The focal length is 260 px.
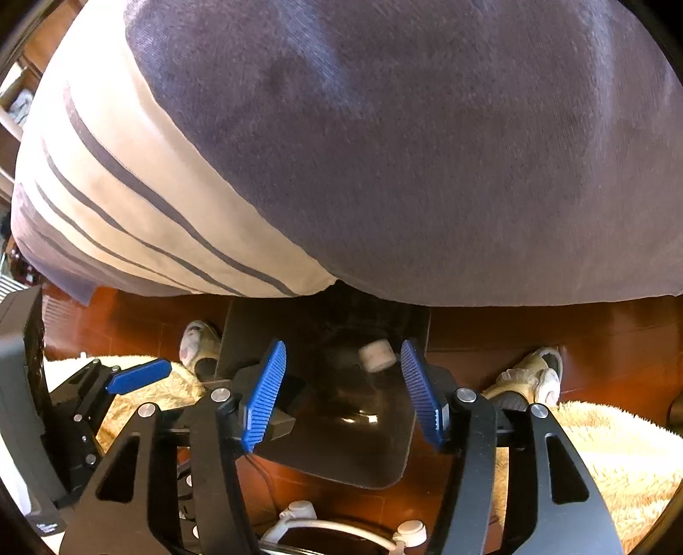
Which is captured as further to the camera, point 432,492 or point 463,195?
point 432,492

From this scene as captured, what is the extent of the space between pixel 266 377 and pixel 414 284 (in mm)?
100

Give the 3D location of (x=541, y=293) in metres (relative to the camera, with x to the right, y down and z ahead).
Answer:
(0.135, 0.008, 0.139)

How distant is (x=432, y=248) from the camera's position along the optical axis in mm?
108

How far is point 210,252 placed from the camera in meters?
0.134

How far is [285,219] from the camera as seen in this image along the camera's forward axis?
0.329 ft

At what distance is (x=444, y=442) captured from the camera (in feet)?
0.209

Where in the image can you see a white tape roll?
[377, 354]

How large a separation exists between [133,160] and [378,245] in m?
0.106

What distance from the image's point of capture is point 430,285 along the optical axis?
5.90 inches

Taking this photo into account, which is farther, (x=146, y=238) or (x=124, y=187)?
(x=146, y=238)

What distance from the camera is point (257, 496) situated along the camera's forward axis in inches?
14.77

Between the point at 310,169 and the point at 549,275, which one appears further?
the point at 549,275

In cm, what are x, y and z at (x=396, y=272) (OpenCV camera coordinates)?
(3.0, -0.5, 13.9)

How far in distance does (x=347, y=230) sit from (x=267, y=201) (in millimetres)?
34

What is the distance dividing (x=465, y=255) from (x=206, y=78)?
0.116m

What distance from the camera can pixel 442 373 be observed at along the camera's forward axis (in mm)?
89

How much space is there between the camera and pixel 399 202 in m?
0.081
